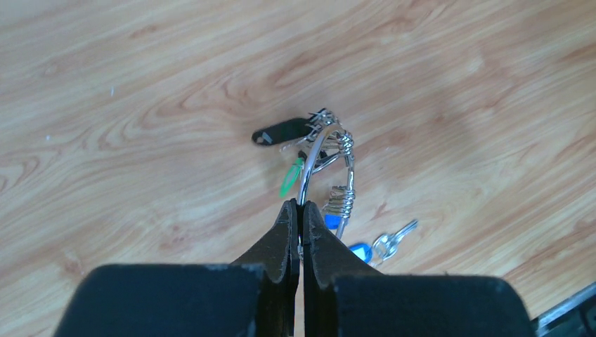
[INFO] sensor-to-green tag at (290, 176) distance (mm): 283
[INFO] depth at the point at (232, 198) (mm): 279
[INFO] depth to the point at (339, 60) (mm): 284
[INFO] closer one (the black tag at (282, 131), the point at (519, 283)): black tag at (282, 131)
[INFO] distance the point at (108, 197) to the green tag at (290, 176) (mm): 160
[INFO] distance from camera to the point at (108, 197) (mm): 262
